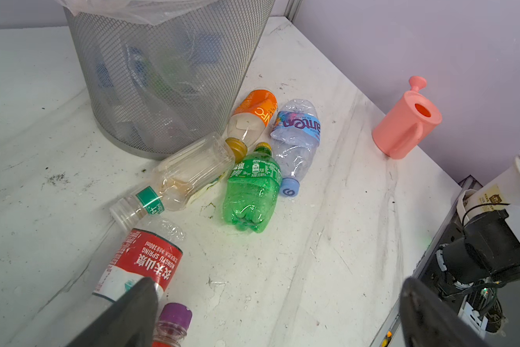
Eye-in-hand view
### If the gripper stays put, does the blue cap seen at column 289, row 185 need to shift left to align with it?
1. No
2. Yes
2

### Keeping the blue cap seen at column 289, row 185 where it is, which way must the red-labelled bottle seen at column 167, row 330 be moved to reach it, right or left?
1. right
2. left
1

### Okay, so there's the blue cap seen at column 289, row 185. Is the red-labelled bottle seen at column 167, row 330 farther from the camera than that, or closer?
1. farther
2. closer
2

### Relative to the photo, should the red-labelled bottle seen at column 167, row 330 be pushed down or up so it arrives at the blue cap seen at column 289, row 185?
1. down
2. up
2

